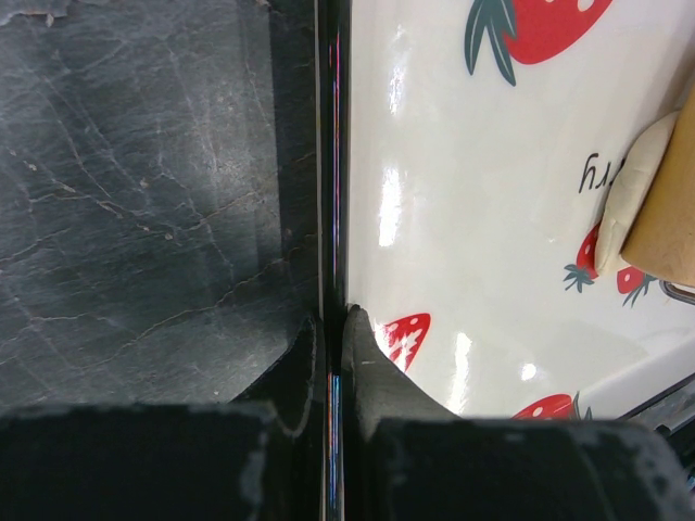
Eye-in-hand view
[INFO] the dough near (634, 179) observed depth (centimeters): 20
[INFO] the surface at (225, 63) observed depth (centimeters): 11
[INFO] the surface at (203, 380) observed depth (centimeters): 14
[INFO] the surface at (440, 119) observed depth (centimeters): 14
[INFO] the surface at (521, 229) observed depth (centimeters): 18
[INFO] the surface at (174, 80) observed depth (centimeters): 10
